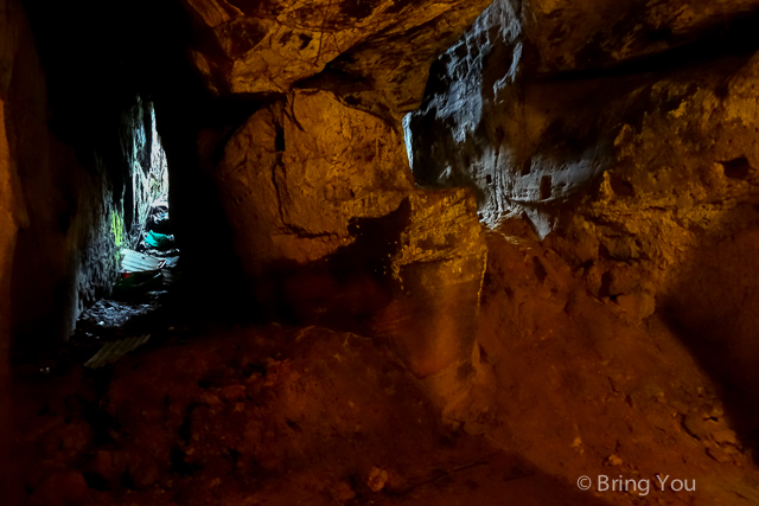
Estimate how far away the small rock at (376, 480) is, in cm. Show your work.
Edge pixels: (383, 469), (372, 491)
True size ~ 15.8 cm
Apparent size = sqrt((383 - 372)**2 + (491 - 469)**2) = 25 px
Focal length ~ 430 px
Depth = focal length * true size / apparent size = 430 * 15.8 / 25 = 271.8 cm
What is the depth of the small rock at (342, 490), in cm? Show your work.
Edge pixels: (333, 492), (355, 492)
True size ~ 13.7 cm
Apparent size = 355 - 333 = 22 px
Depth = focal length * true size / apparent size = 430 * 13.7 / 22 = 267.8 cm
